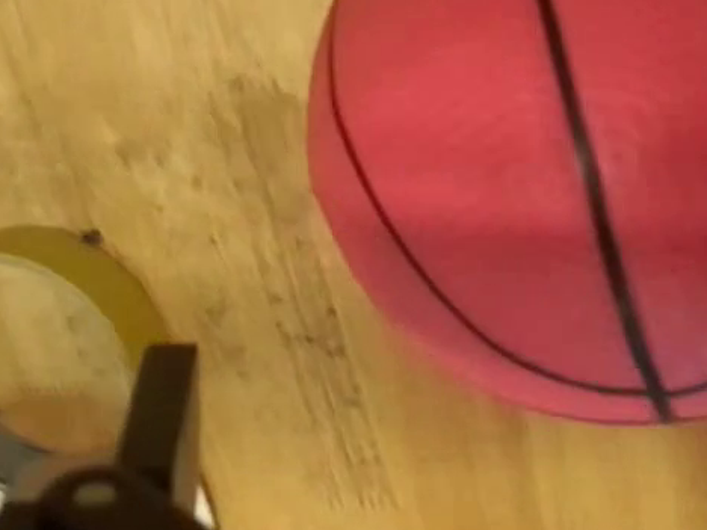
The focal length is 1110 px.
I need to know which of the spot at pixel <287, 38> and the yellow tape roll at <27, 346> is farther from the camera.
yellow tape roll at <27, 346>
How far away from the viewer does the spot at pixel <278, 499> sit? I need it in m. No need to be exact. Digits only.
0.34
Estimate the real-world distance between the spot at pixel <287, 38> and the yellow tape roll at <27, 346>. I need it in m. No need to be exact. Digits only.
0.13
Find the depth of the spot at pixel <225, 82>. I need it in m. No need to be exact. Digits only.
0.30
